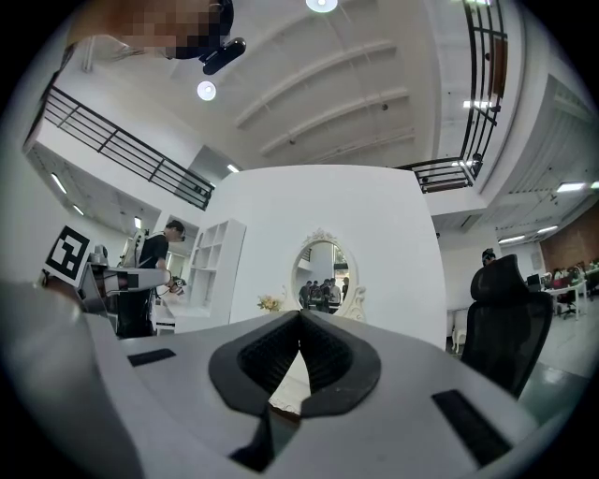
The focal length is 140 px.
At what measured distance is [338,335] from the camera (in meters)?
0.07

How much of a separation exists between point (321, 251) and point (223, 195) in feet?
8.50

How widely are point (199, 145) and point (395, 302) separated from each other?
17.716 ft

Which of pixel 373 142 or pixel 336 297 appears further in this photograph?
pixel 373 142

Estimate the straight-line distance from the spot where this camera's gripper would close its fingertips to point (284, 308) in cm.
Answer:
104.9

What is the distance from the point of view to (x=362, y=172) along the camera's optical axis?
112.0 cm

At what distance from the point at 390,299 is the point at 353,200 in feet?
2.51

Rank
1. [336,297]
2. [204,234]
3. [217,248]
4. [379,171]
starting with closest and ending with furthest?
[336,297] < [379,171] < [217,248] < [204,234]

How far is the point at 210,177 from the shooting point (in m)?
3.91

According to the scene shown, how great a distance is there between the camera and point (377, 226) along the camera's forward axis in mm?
909

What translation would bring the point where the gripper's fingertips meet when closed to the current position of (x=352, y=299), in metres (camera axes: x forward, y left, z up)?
(0.701, -0.322, -0.317)

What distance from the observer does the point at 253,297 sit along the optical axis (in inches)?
49.96

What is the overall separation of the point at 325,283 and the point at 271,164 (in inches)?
218.44

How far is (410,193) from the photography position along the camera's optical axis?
852mm

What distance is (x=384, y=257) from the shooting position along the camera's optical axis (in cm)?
82.3

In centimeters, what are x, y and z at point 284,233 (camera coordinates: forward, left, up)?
(133.7, 15.5, 6.2)

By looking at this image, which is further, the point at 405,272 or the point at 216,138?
the point at 216,138

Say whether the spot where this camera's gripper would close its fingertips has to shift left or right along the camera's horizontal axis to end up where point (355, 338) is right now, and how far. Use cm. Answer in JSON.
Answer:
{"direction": "right", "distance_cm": 3.7}

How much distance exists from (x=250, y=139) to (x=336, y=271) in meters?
5.44

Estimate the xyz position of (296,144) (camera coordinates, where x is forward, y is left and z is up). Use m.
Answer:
(4.308, 0.174, 3.269)

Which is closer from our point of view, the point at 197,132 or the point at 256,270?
the point at 256,270

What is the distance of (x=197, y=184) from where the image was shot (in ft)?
10.41

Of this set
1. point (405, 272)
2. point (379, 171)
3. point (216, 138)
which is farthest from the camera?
point (216, 138)

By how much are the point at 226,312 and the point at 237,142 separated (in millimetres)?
5031

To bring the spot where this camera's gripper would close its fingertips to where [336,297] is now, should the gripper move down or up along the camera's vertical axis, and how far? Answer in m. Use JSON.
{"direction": "down", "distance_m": 0.342}

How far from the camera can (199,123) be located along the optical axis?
2882 millimetres

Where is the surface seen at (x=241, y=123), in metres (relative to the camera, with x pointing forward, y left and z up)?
(3.663, 1.948, 3.843)
